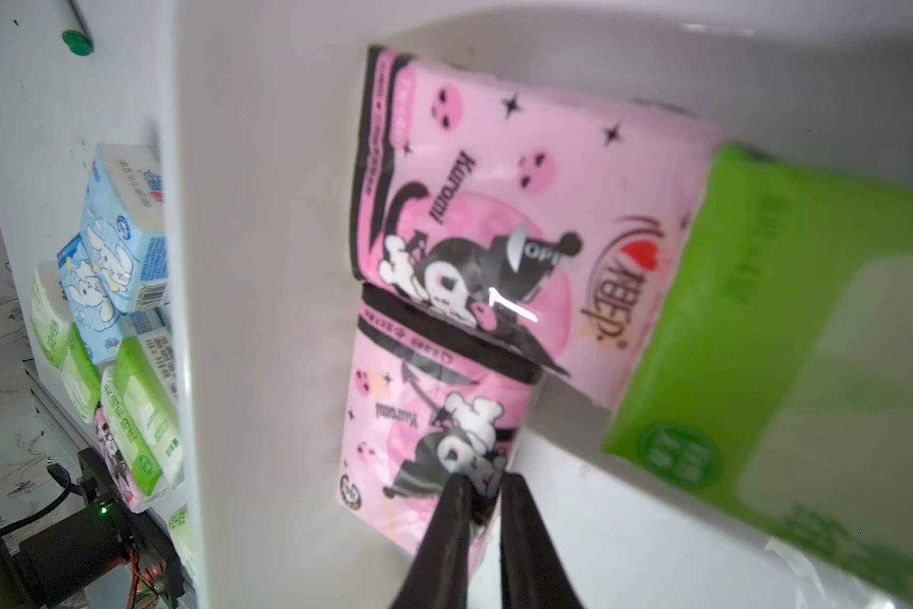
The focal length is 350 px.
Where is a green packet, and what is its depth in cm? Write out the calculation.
Position in the image: (143, 465)
Edge pixels: (102, 375), (154, 491)
Apparent size = sqrt((154 - 102)**2 + (491 - 375)**2) = 127 px
Physical size ~ 7.9 cm
Depth = focal length * physical size / apparent size = 350 * 7.9 / 127 = 21.8 cm
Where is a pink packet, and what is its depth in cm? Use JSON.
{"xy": [529, 195], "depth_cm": 6.4}
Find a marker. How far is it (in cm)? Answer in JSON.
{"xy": [72, 32], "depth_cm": 19.3}
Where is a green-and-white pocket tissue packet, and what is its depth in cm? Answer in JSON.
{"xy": [143, 375], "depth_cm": 19.8}
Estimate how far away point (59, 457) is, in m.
0.46
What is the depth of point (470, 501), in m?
0.09
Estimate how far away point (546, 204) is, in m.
0.06
